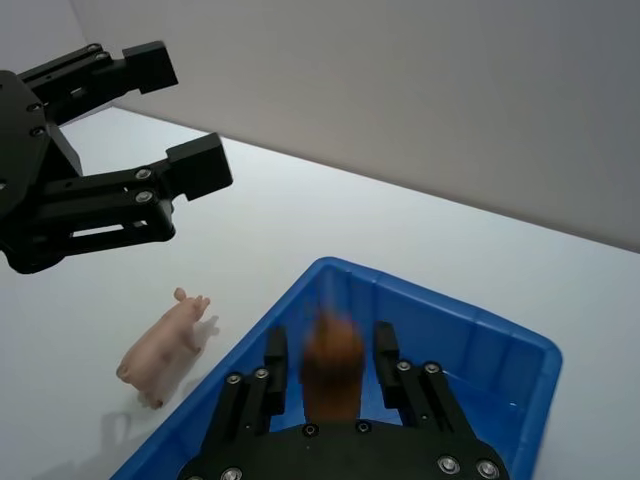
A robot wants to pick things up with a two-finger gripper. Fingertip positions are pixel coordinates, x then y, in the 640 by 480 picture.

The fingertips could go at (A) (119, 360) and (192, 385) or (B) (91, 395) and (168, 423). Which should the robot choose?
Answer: A

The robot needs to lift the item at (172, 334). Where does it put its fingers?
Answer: [[104, 384], [179, 399]]

